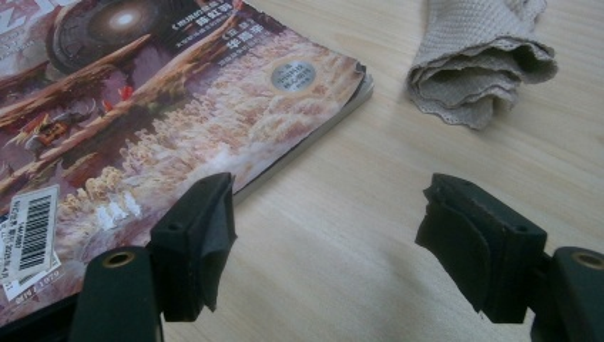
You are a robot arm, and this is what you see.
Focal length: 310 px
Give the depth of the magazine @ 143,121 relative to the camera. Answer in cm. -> Around 16 cm
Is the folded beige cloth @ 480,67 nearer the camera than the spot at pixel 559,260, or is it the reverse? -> The spot at pixel 559,260
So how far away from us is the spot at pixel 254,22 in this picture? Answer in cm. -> Around 19 cm
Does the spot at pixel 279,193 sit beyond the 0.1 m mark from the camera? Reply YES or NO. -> YES
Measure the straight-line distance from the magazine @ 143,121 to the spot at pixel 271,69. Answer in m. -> Around 0.07 m
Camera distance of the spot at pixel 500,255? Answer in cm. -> Around 6 cm
